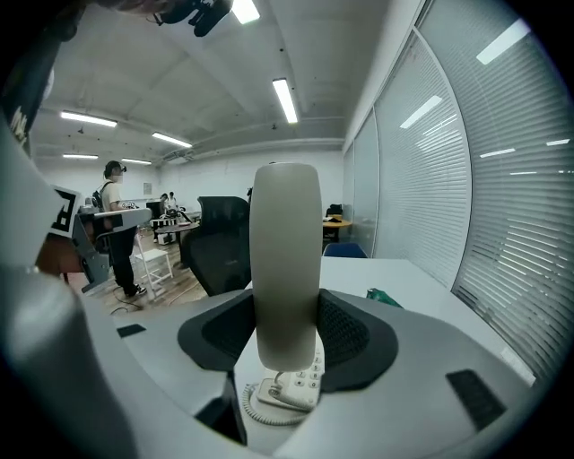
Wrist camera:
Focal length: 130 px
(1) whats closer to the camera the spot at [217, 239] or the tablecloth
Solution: Not found
(2) Locate the handset with one point.
Solution: [285, 251]
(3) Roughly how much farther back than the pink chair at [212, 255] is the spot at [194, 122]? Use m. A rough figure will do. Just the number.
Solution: Pink chair not visible
(4) Which is the more faraway one, the spot at [363, 225] or the spot at [272, 188]?
Solution: spot at [363, 225]
